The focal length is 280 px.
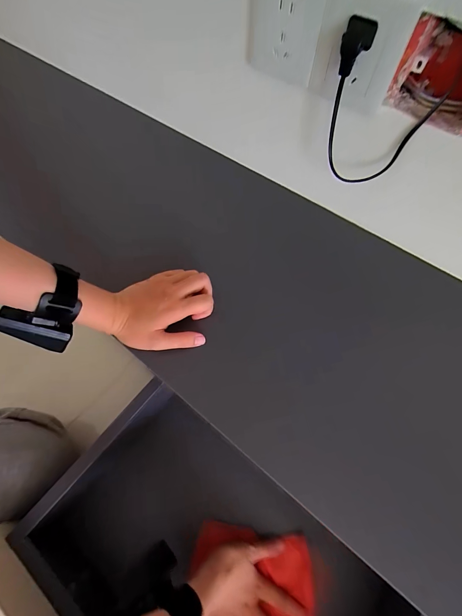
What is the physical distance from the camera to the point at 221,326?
613 mm

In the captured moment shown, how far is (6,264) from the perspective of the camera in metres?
0.24

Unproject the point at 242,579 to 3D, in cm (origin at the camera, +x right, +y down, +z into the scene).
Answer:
(1.5, 34.0, 35.5)

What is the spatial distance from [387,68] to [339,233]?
0.707 ft

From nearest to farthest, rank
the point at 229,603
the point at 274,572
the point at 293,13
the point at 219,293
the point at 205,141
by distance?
the point at 293,13 < the point at 229,603 < the point at 274,572 < the point at 205,141 < the point at 219,293

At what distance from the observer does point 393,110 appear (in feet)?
1.04

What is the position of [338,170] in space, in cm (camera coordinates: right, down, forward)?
(14.3, -18.2, 37.7)

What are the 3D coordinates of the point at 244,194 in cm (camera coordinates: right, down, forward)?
(2.6, -21.1, 52.9)

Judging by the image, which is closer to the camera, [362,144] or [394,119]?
[394,119]

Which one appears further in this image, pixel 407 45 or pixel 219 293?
pixel 219 293

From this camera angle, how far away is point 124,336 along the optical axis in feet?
1.07

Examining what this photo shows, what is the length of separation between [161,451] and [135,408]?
0.12 metres

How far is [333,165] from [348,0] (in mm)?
149

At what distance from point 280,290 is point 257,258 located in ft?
0.25

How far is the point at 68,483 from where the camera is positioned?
0.37 metres

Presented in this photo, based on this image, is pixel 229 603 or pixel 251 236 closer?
pixel 229 603

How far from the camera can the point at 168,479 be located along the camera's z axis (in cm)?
46.7

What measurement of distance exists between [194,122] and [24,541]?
2.033ft

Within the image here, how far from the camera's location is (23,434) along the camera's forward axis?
42.1 cm

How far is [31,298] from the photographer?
0.844ft

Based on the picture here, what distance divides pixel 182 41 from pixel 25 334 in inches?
12.32

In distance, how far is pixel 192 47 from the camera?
0.854 ft

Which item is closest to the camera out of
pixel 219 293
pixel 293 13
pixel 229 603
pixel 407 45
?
pixel 407 45
